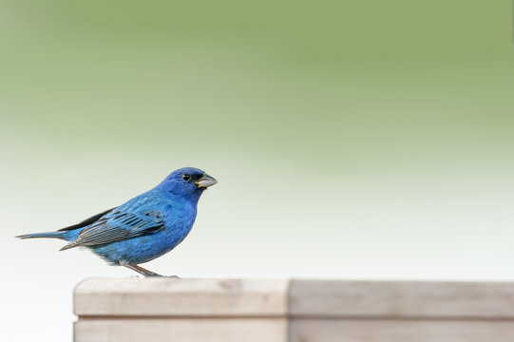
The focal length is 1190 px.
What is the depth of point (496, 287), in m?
0.537
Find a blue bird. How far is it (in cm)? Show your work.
Pixel: (142, 222)
Edge pixels: (20, 237), (216, 182)
Apparent span = √((216 - 20)² + (237 - 182)²) = 204 px
Physical span ≈ 12.5 cm
Distance from the camera = focal length · physical span / apparent span = 1190 · 12.5 / 204 = 72.9 cm
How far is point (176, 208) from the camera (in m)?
0.740
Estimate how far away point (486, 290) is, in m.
0.536
